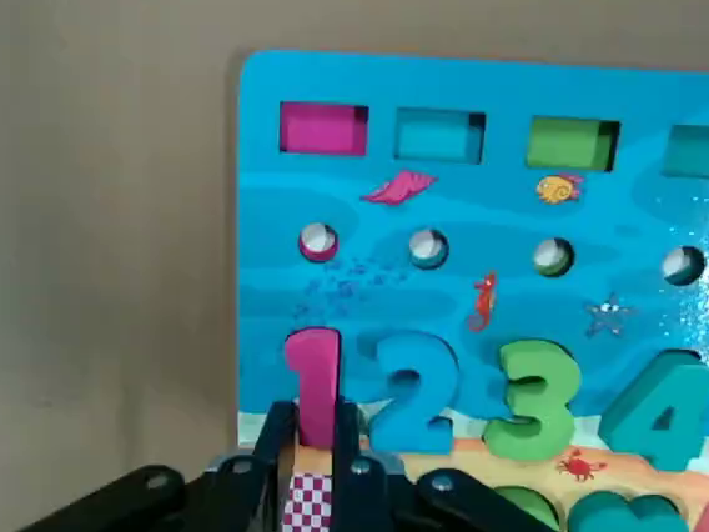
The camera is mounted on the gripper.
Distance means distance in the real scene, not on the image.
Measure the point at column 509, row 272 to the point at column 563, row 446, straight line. 2.4 inches
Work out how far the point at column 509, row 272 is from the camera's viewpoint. 6.0 inches
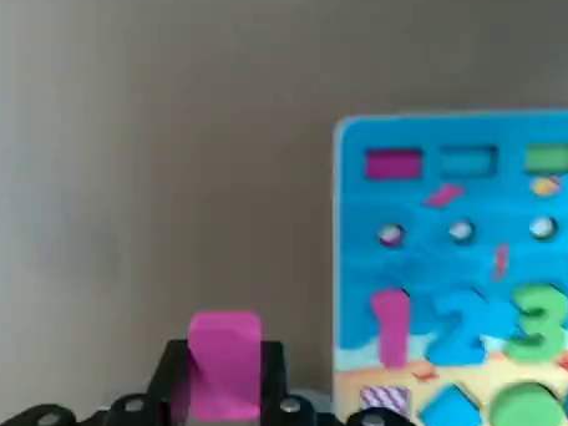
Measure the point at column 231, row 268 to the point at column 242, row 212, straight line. 1.1 inches
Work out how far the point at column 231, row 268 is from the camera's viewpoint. 9.2 inches
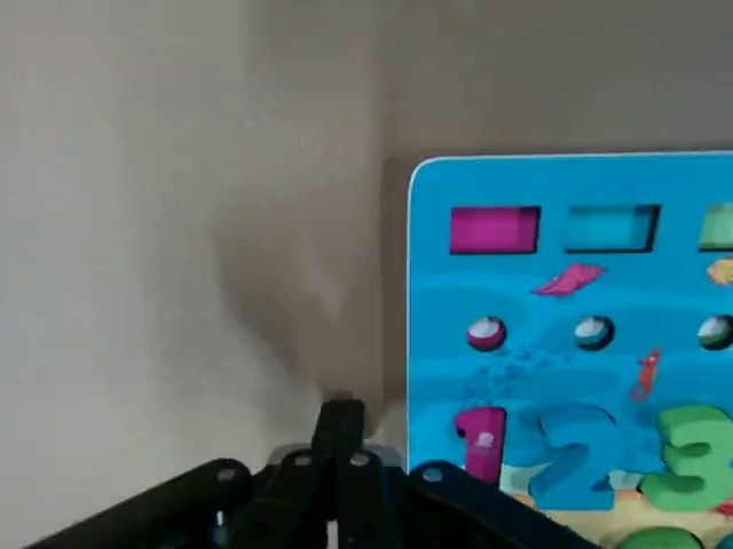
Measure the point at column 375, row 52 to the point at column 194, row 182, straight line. 2.5 inches
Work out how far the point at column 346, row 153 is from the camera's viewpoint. 5.0 inches
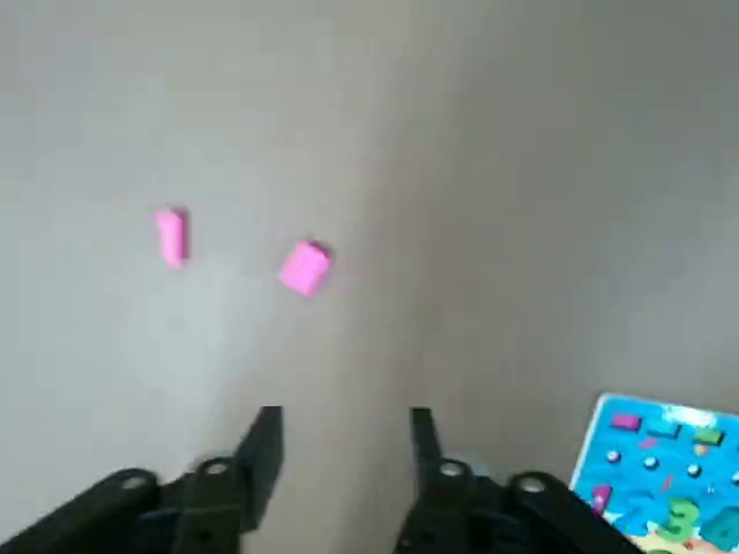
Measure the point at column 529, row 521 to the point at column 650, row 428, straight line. 13.7 inches
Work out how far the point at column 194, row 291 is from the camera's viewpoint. 13.5 inches
